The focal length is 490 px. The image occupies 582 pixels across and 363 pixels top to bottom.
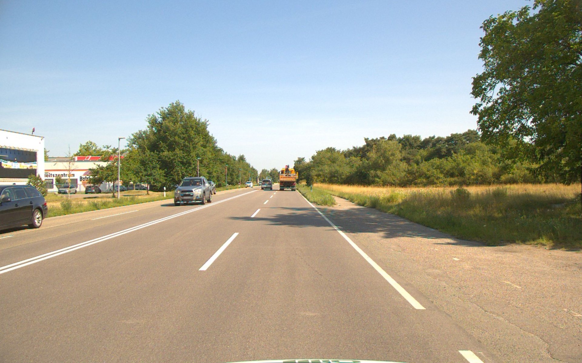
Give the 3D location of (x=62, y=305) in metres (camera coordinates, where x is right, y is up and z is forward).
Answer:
(-2.82, -1.47, 5.91)

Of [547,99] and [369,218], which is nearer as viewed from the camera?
[547,99]

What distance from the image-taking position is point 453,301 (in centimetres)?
662

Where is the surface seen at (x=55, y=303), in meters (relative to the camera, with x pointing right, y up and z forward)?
(-2.98, -1.48, 6.07)

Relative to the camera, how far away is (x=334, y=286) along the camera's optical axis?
23.4 ft

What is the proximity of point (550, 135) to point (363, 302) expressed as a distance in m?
15.9

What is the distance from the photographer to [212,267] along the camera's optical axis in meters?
8.81

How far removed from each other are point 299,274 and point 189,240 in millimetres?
4980

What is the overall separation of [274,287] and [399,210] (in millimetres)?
16379

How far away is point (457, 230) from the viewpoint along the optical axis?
1588 centimetres

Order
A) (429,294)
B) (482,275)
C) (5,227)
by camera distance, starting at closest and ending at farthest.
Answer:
1. (429,294)
2. (482,275)
3. (5,227)

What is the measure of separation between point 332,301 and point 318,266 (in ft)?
8.35

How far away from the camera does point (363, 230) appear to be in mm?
15977

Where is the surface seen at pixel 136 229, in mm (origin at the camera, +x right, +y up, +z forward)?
(-4868, -1474, 14981)

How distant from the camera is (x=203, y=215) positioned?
21013mm

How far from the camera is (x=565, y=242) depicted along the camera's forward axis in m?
12.3

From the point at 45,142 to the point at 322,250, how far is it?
77.0 m

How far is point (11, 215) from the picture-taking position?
15.1m

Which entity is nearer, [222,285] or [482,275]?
[222,285]

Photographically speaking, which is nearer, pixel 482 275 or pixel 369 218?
pixel 482 275

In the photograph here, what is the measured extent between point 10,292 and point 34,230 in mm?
10747

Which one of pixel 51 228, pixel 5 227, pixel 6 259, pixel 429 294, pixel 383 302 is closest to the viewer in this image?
pixel 383 302

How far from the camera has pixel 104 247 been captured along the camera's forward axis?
10.8 metres
